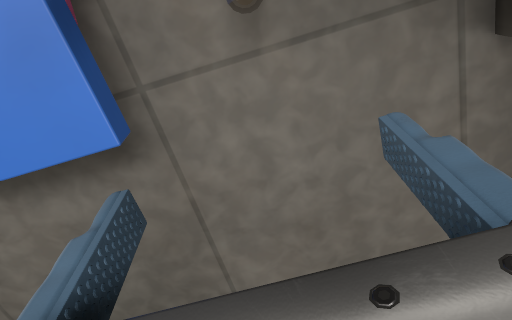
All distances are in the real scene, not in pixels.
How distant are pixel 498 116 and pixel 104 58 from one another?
25.80 inches

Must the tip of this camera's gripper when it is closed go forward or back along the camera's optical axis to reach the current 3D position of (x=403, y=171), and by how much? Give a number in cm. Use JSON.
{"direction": "back", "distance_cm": 2.3}

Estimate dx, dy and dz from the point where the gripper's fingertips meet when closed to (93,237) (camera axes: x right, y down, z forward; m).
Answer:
(-0.058, 0.022, -0.028)

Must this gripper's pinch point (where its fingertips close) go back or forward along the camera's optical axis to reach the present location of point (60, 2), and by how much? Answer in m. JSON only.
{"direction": "forward", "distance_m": 0.252}

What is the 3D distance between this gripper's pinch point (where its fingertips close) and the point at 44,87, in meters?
0.377

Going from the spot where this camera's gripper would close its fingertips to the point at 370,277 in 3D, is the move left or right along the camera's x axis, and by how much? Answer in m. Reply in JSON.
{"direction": "right", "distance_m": 0.020}

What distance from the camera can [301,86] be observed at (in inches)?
21.97

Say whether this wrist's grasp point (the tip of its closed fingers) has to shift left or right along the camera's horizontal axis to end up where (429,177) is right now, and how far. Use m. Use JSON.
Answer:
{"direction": "right", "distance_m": 0.053}

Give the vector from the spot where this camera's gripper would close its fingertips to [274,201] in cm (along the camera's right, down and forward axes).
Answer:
(3.5, 7.3, 50.4)

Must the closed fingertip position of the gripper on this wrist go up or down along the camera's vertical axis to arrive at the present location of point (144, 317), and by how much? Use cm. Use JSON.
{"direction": "down", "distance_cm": 2.5}

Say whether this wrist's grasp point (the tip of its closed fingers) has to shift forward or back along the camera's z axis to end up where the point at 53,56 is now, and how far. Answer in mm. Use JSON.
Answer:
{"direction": "forward", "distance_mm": 247}

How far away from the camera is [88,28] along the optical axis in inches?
20.01

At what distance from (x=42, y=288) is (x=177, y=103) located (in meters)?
0.480

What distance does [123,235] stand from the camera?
0.454ft

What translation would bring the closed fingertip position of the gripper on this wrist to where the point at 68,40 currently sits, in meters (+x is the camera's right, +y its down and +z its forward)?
(-0.216, -0.143, 0.246)

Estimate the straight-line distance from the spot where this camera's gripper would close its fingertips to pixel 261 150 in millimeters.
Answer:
455

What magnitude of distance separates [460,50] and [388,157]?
0.509 m

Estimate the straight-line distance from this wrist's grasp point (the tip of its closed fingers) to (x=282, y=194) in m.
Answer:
0.504

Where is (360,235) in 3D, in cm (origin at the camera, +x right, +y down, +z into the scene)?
(21.2, 15.3, 70.1)

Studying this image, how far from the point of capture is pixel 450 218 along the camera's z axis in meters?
0.099
